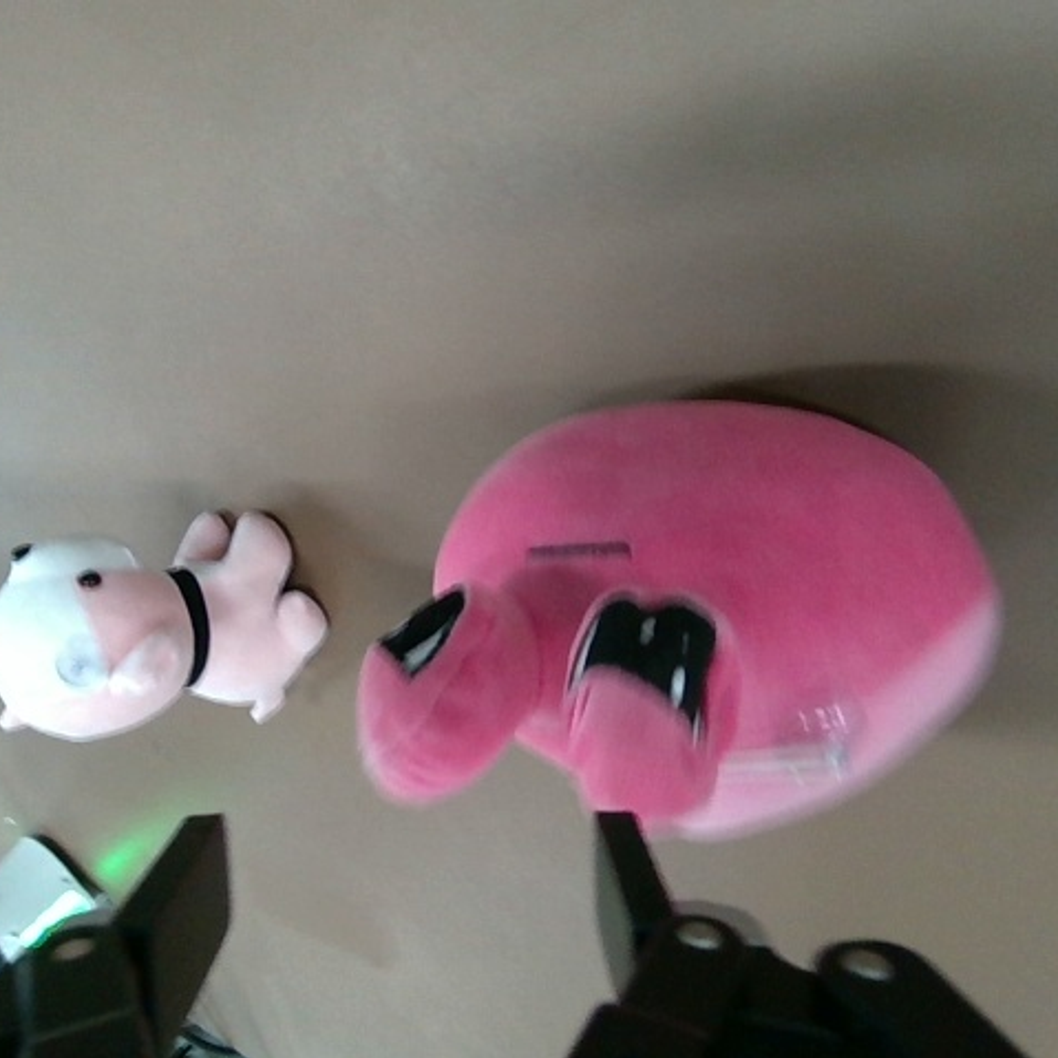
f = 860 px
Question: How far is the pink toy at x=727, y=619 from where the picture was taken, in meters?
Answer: 0.227 m

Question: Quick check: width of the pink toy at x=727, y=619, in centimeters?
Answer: 17.5 cm

